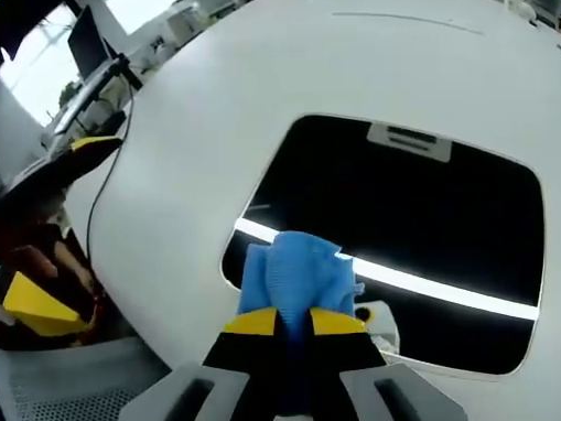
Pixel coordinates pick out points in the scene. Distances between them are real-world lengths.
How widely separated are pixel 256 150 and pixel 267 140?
1.4 cm

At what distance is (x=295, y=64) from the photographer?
0.259 meters

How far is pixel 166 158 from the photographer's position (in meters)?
0.254

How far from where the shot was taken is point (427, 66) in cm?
19.1

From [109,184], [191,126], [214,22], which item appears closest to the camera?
[191,126]

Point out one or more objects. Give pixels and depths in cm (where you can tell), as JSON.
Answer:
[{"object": "blue cleaning cloth", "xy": [297, 280], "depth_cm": 11.2}, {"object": "mirror", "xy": [434, 212]}, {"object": "white table", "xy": [357, 57], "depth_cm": 23.0}]

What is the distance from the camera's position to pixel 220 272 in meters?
0.158

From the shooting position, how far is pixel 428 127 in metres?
0.159

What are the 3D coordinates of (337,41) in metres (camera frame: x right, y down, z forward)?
(0.082, -0.245, 0.264)

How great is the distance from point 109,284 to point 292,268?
0.726 ft

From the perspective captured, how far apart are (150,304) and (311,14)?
1.821 ft

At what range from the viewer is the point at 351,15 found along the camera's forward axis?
0.306 metres

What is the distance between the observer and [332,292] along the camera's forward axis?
115 millimetres

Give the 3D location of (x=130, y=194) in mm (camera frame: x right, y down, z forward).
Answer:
(-191, -19, 251)

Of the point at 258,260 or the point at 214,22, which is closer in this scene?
the point at 258,260

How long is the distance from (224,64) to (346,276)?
38.0 centimetres

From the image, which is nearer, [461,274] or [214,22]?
[461,274]

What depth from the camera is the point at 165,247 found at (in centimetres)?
19.1
